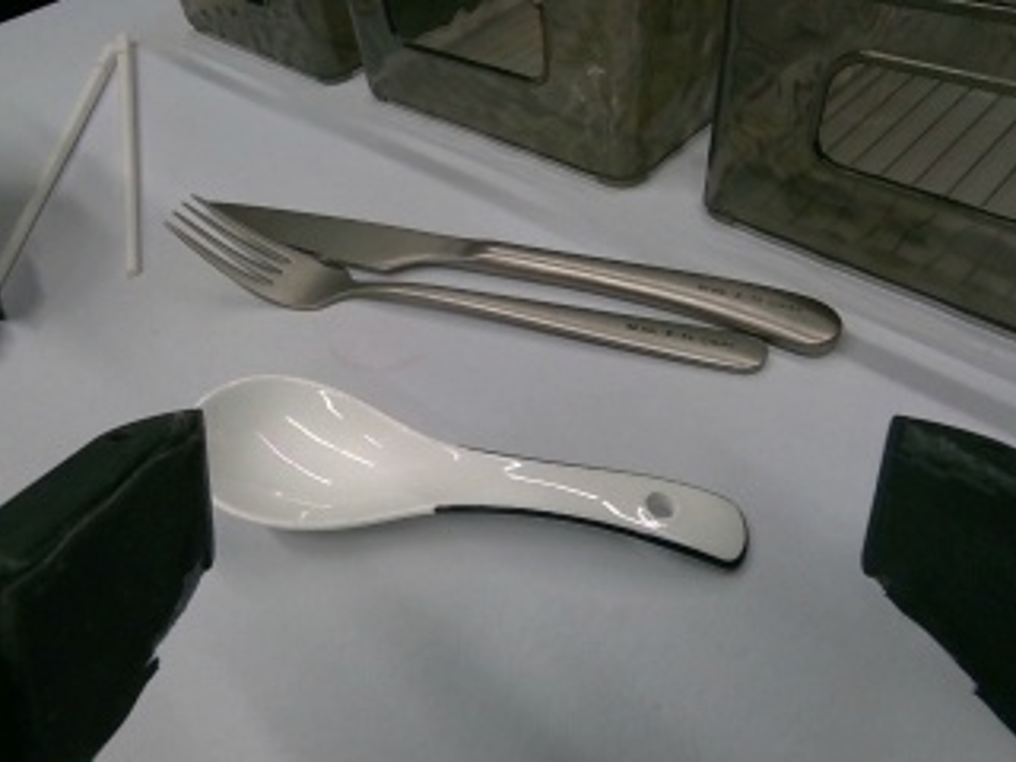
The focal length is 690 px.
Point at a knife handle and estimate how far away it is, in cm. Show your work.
Pixel: (763, 309)
Opposite edges: (480, 243), (837, 333)
Span in pixels = √((837 - 480)² + (333 - 243)²) = 368 px
Real span ≈ 10.9 cm
Depth = focal length × real span / span in pixels = 690 × 10.9 / 368 = 20.4 cm
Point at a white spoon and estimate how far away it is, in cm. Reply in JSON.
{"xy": [319, 468], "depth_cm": 17.6}
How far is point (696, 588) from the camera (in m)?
0.147
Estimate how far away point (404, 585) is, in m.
0.158
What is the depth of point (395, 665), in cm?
14.7
